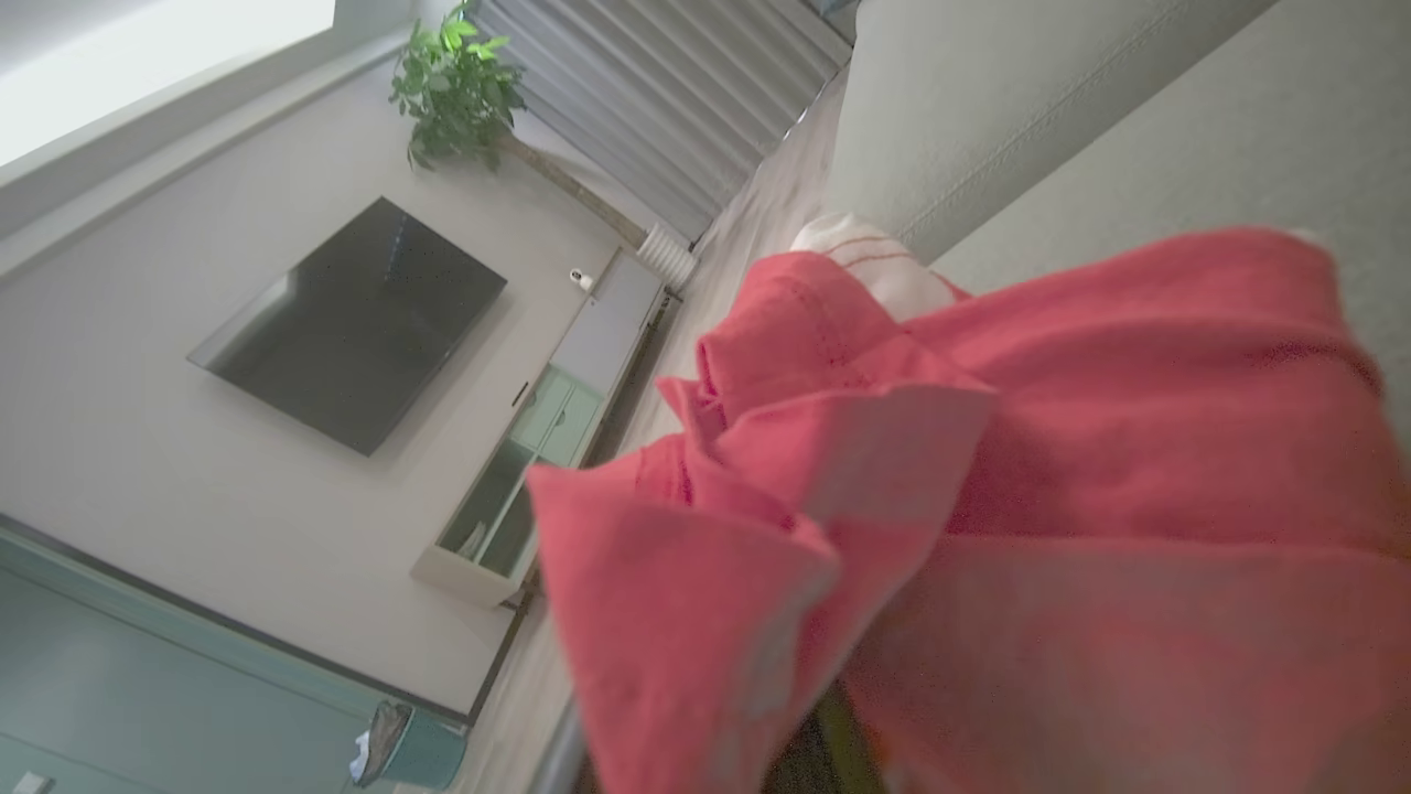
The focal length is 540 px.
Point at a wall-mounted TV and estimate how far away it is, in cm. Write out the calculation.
Location: (335, 345)
Endpoints: (288, 272), (426, 382)
Size in the image = √((426 − 288)² + (382 − 272)²) = 176 px
Physical size ≈ 71.8 cm
Depth = focal length × physical size ÷ size in the image = 540 × 71.8 ÷ 176 = 220.3 cm
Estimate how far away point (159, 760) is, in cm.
167.7
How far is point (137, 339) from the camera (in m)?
1.91
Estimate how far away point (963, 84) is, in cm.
47.2
